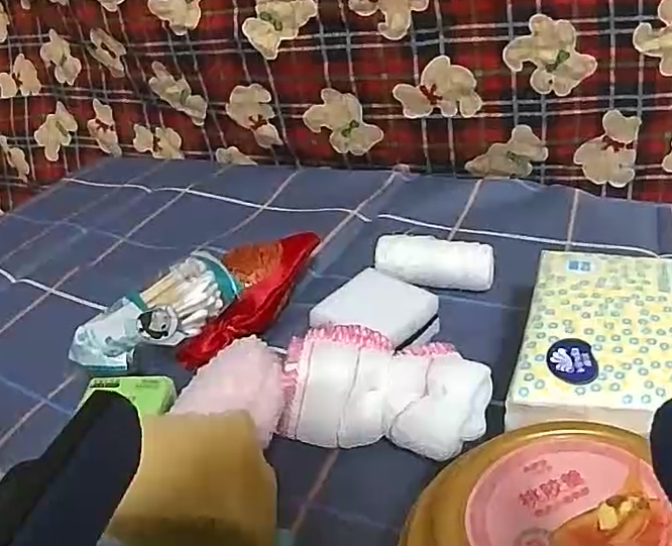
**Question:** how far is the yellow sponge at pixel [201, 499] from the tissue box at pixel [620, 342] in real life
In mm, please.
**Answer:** 191 mm.

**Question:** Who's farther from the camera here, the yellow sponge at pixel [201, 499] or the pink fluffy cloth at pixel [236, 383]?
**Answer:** The pink fluffy cloth.

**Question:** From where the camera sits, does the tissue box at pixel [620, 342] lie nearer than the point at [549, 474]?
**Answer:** Nope.

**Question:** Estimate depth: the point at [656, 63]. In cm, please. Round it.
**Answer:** 43 cm.

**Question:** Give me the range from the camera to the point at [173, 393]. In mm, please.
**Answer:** 314 mm.

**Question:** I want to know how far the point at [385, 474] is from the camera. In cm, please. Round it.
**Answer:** 28 cm.

